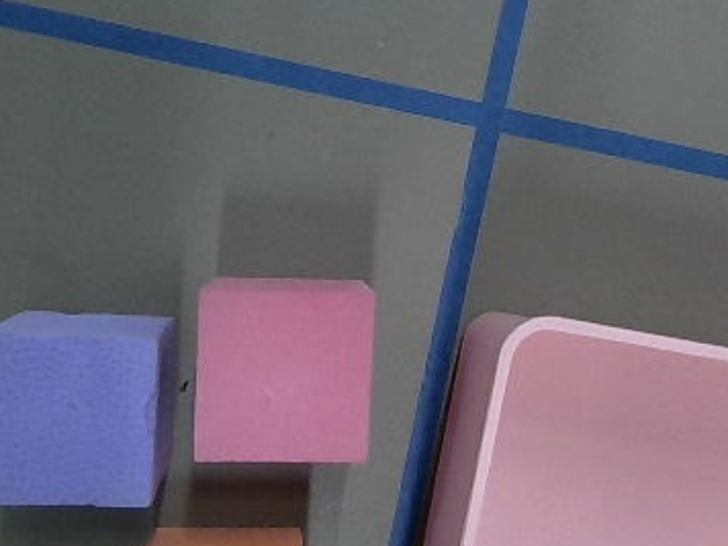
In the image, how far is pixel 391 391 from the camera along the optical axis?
385mm

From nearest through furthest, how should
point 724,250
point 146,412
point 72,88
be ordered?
1. point 146,412
2. point 72,88
3. point 724,250

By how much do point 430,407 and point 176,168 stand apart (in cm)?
14.0

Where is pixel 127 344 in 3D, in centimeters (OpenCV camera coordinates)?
(-7.9, 2.4, 31.7)

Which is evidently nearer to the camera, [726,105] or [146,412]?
[146,412]

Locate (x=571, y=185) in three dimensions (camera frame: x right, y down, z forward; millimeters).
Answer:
(85, -36, 384)

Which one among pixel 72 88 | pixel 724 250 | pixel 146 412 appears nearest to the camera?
pixel 146 412

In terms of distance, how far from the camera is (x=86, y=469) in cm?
31.7

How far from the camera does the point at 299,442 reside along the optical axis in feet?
1.061

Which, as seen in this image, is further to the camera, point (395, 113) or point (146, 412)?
point (395, 113)

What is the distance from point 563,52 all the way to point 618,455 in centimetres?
16.7

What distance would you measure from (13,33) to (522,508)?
276 mm

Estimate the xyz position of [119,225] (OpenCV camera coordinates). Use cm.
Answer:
(-9.6, -1.8, 37.1)

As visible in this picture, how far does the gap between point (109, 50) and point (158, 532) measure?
190 millimetres

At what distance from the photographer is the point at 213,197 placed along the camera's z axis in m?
0.373

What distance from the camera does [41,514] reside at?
37.7 cm

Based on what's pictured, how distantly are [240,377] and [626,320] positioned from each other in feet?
0.550

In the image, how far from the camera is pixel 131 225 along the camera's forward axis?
14.63 inches

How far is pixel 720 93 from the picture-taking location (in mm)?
386

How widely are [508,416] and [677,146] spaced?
131 mm

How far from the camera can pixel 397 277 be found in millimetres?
382

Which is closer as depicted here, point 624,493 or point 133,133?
point 133,133

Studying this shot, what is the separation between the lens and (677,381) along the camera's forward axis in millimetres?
391
